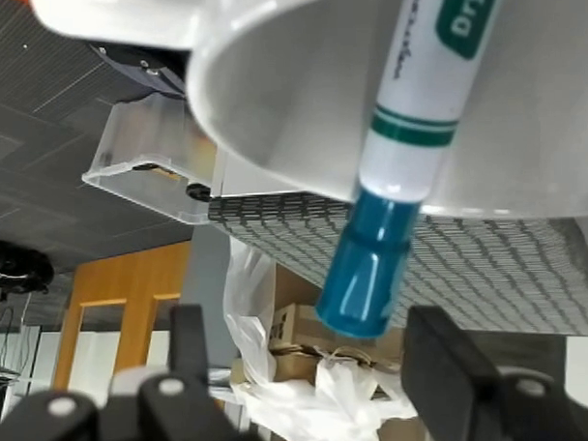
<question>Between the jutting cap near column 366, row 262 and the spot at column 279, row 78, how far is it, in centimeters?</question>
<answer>4.5 cm</answer>
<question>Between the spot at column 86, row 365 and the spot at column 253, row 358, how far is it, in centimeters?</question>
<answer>289.4 cm</answer>
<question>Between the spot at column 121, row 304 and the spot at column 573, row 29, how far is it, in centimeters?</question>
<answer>415.7 cm</answer>
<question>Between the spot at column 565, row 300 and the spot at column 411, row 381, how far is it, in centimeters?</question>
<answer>119.0 cm</answer>
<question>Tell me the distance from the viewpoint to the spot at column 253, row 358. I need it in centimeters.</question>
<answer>I'd estimate 214.2 cm.</answer>
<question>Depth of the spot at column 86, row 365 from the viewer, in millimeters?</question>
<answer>4668 mm.</answer>
